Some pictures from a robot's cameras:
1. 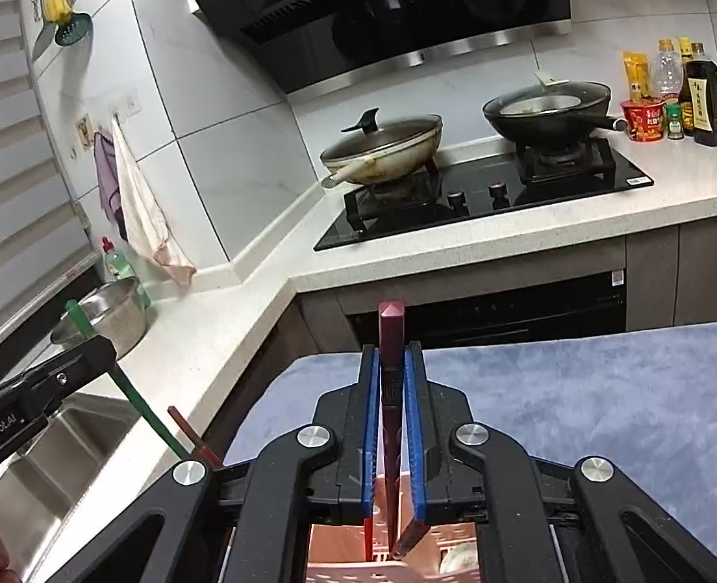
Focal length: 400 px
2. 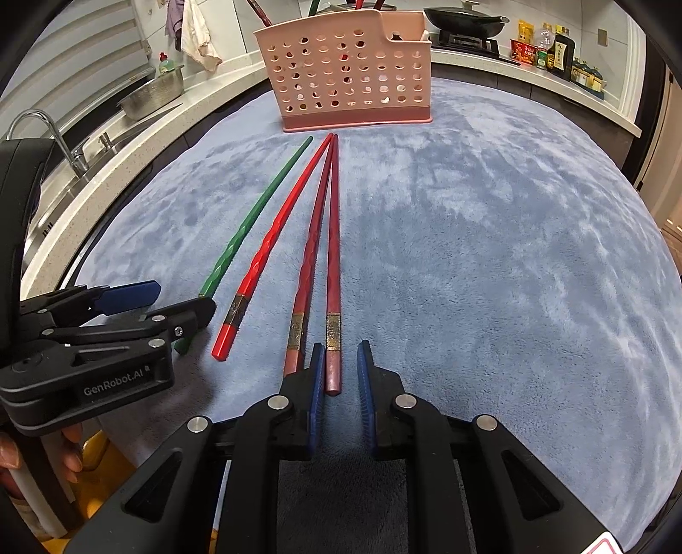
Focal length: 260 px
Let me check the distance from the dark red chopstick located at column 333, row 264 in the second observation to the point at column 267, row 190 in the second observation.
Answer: 10.7 centimetres
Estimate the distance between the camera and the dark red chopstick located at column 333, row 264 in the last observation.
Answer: 15.1 centimetres
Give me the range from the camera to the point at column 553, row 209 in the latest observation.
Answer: 15.2 centimetres
